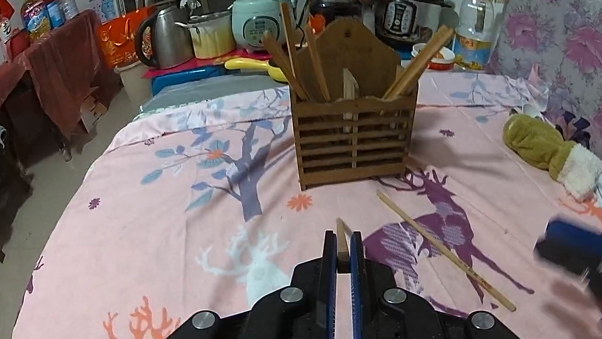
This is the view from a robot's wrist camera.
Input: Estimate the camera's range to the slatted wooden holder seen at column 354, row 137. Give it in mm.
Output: Roughly 331mm
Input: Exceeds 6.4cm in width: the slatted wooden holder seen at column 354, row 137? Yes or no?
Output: Yes
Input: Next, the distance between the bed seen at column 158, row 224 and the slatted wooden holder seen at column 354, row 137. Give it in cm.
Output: Roughly 26.8cm
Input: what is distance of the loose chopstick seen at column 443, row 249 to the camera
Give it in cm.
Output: Roughly 28.2cm
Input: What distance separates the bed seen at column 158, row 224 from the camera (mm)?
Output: Roughly 293mm
